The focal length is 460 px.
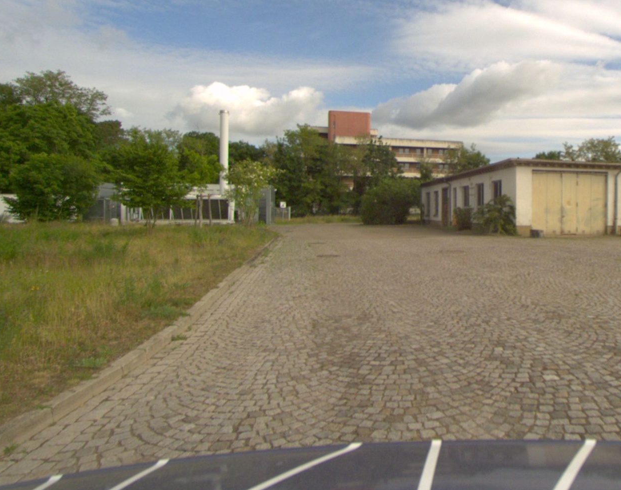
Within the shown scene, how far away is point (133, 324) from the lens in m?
7.20

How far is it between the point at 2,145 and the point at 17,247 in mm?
42964

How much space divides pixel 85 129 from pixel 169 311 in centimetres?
5757

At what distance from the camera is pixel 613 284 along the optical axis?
27.5ft

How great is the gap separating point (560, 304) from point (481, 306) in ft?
4.48

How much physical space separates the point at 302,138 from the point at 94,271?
206 feet

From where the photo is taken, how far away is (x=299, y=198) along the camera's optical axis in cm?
7183

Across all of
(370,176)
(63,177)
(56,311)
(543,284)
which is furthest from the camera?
(370,176)

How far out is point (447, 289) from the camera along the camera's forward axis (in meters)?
9.02

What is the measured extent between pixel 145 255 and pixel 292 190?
190ft

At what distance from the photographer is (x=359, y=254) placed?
54.8ft

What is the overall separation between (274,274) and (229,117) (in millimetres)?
32652

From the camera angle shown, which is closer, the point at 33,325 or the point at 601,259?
the point at 33,325

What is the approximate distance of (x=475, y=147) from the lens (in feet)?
233

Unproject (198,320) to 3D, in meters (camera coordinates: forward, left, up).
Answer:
(7.83, 1.56, -1.14)

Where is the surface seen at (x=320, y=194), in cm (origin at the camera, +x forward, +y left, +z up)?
(7027, -211, 766)

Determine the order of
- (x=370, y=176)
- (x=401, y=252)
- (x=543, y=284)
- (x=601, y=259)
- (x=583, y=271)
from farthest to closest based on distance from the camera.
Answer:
(x=370, y=176) > (x=401, y=252) > (x=601, y=259) > (x=583, y=271) > (x=543, y=284)

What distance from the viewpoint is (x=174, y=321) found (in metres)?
7.30

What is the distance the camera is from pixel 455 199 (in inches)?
1327

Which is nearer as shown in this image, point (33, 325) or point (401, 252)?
point (33, 325)

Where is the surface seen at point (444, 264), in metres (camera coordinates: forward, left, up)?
(13.23, -4.05, -0.61)

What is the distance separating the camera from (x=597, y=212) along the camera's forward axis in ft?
74.9

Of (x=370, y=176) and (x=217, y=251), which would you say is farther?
(x=370, y=176)
